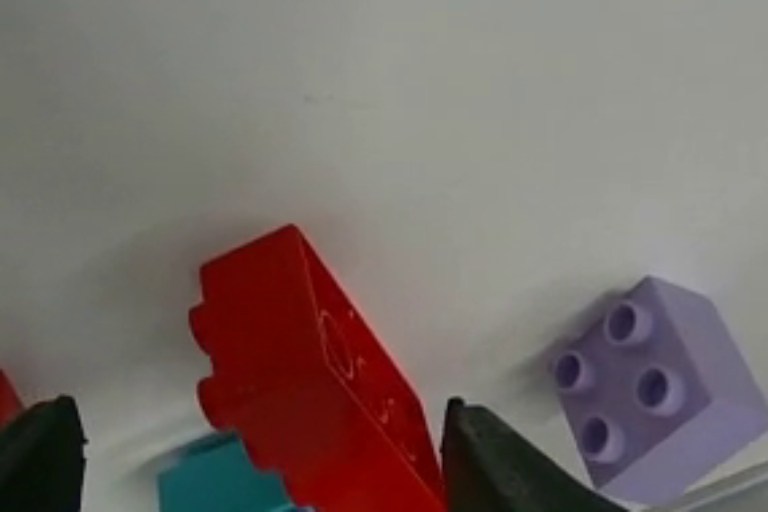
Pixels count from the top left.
**If the red lego near (x=311, y=392) were pushed straight away from the pale purple lego near (x=658, y=392), which way would it move from the camera's view, right or left?
Options: right | left**
left

**Is the pale purple lego near (x=658, y=392) closer to the image's right edge than to its left edge?
Options: yes | no**
yes

